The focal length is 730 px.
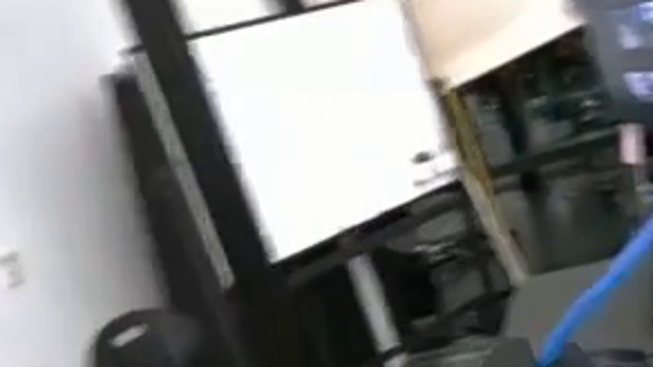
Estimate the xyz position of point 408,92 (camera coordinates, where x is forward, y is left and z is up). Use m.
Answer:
(3.185, -0.366, 0.394)

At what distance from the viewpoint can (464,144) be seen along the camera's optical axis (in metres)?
3.179

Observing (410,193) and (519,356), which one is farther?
(410,193)

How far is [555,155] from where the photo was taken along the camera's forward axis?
11.301ft

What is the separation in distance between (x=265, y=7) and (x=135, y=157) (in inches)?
38.68

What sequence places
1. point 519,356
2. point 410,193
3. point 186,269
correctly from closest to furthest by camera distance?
point 519,356, point 186,269, point 410,193

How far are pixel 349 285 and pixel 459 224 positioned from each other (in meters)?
0.733

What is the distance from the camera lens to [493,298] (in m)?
3.475

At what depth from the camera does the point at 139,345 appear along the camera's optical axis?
218.1 centimetres

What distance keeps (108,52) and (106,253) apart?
82.8cm

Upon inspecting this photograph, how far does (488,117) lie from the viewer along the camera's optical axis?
3.598m

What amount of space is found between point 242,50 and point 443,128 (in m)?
0.947

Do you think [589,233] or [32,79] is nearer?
[32,79]

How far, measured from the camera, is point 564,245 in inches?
135.11

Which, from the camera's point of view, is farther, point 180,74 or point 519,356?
point 180,74

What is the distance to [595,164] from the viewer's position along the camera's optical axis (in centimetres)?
346.4

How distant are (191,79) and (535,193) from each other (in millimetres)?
3205

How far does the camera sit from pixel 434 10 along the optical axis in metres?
3.335

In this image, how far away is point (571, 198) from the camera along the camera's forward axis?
352.6cm

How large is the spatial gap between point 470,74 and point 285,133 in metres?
0.986

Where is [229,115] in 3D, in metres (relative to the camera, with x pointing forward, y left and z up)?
(2.831, 0.343, 0.248)

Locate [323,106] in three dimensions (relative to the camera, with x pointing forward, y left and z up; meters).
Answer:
(3.004, -0.001, 0.308)

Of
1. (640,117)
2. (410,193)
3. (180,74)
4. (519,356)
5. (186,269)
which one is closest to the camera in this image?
(519,356)
